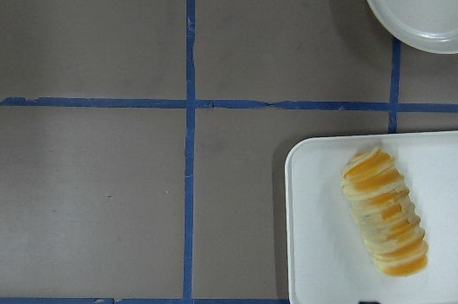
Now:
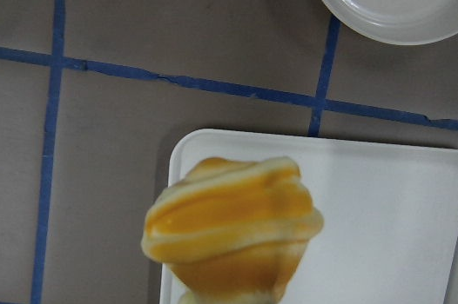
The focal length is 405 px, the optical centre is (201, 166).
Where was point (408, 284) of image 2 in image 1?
out of view
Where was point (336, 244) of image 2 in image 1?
[425, 219]
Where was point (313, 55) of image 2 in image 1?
[383, 71]
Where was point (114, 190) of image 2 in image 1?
[242, 197]
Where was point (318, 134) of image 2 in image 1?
[396, 130]
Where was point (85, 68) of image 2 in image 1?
[212, 105]
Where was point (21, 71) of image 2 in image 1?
[165, 115]
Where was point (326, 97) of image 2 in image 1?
[399, 102]
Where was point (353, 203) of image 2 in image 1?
[433, 183]
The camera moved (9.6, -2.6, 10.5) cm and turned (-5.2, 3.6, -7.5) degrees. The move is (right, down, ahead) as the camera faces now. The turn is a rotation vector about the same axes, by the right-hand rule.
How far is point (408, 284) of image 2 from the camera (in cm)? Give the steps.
Same point in image 1: out of view, so can't triangulate
Estimated depth ≈ 41.1 cm
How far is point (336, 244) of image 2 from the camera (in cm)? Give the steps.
Same point in image 1: (425, 219)
Lens distortion: small
With the camera's turn undone = (425, 219) rotated by (5.2, -3.6, 7.5) degrees = (385, 207)
Shift in x = 385 - 336 = 49 px
Pixels from centre = 385 - 201 = 184 px
Depth = (focal length · move right - pixels from centre · move ahead) / shift = (405 · 9.6 - 184 · 10.5) / 49 = (3888 - 1932) / 49 = 1956 / 49 = 39.9 cm
